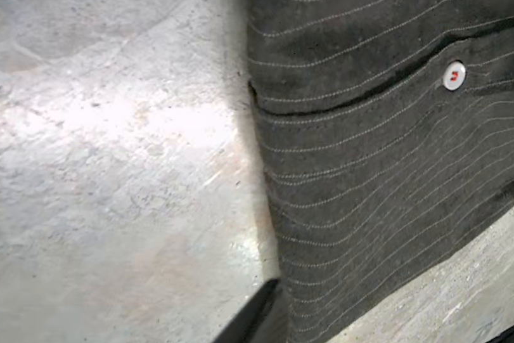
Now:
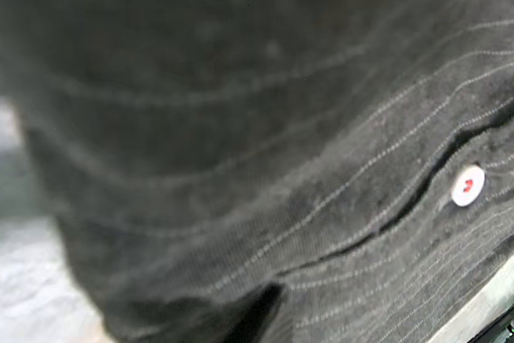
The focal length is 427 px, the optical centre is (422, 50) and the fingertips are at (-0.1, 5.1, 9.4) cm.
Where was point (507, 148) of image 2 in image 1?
[482, 54]
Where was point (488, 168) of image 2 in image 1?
[468, 67]
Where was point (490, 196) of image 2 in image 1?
[468, 89]
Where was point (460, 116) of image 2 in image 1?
[448, 22]
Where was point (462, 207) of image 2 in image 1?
[450, 91]
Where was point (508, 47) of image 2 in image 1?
out of view
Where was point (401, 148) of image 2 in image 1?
[408, 27]
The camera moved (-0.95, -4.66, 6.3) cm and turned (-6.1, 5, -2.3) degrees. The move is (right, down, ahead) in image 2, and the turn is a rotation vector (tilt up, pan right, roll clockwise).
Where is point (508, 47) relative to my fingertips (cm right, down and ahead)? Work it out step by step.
Match in image 1: out of view, so can't triangulate
Depth ≈ 10.9 cm
Right of the camera = (x - centre x) × depth / focal length = (508 - 422) × 10.9 / 427 = 2.2 cm
Down from the camera = (y - centre y) × depth / focal length = (47 - 50) × 10.9 / 427 = -0.1 cm
From the fingertips = (right, down, depth) - fingertips = (2.2, -0.1, 10.9) - (-0.1, 5.1, 9.4) = (2.3, -5.2, 1.5) cm
Between the fingers? no
